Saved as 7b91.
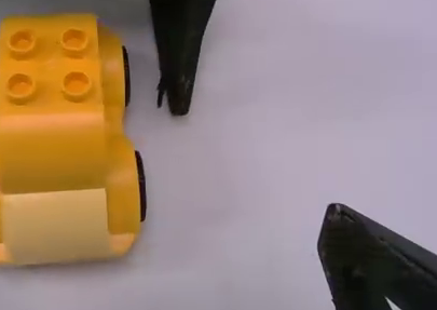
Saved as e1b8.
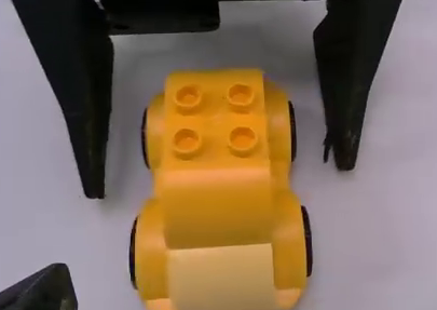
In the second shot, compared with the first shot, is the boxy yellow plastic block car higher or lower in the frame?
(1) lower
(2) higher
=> 1
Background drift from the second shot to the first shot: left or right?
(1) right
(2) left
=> 2
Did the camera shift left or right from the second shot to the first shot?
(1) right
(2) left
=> 1
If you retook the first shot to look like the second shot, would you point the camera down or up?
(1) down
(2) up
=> 2
